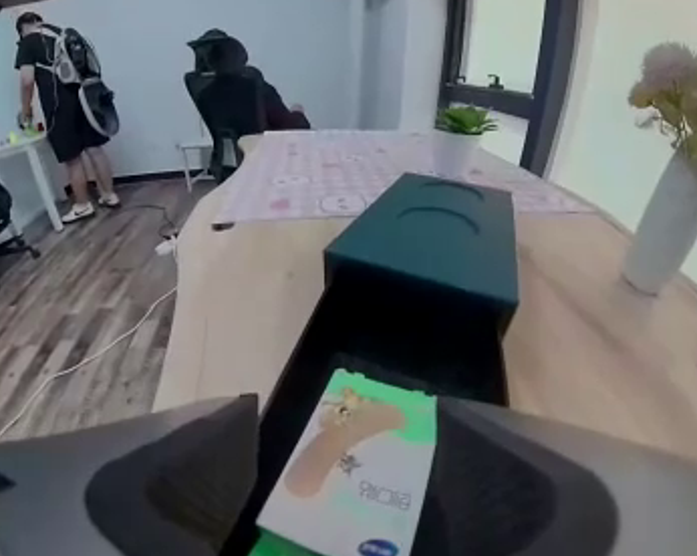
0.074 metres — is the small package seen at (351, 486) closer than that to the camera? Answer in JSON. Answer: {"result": false}
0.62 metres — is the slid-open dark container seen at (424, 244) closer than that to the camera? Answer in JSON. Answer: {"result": true}
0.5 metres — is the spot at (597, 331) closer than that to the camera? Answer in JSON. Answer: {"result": true}
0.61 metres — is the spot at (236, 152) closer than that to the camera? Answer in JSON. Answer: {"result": false}
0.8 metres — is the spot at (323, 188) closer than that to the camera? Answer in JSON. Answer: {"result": true}
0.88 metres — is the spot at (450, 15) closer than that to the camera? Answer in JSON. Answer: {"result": false}
